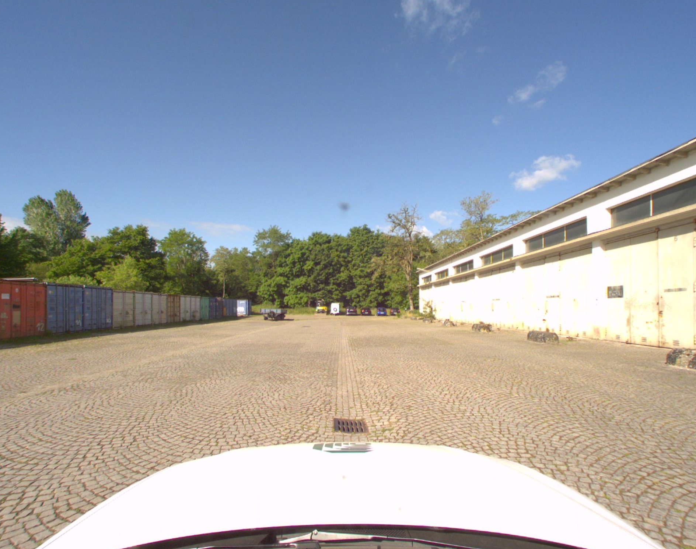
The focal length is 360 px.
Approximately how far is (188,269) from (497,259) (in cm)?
6195

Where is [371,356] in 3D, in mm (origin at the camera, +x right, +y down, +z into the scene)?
(700, 2523, 10878)

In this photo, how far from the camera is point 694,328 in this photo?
1009cm

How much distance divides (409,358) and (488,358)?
216 cm

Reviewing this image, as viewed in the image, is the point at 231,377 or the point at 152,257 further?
the point at 152,257

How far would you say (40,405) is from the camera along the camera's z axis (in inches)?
208

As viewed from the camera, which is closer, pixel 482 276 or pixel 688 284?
pixel 688 284

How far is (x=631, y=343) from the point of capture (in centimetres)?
1216

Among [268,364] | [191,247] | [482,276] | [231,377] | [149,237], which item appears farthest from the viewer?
[191,247]

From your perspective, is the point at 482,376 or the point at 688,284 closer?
the point at 482,376

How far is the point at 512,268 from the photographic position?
2074cm

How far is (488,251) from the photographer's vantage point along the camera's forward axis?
78.2ft

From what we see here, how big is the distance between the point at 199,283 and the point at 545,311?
65098mm

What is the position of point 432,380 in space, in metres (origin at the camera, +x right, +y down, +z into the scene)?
(1.67, 2.11, 7.09)

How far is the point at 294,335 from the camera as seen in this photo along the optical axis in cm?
1864

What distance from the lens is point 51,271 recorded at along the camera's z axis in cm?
4665

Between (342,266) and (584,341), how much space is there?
63160 mm

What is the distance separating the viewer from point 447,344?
1325 centimetres

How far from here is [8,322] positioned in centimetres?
1473

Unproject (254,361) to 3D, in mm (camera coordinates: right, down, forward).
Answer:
(-2598, 2395, 9613)

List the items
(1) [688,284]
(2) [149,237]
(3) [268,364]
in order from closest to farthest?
(3) [268,364]
(1) [688,284]
(2) [149,237]

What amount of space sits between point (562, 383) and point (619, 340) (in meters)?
8.42

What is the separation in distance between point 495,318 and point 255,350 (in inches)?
642
